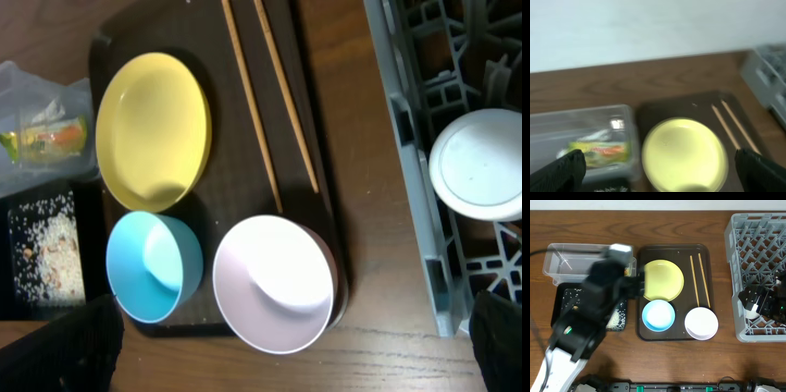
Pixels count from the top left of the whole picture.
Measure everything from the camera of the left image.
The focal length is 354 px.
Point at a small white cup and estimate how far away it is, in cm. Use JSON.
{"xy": [496, 164], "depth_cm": 18.4}
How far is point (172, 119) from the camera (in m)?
0.41
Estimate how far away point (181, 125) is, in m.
0.40
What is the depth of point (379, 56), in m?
0.21
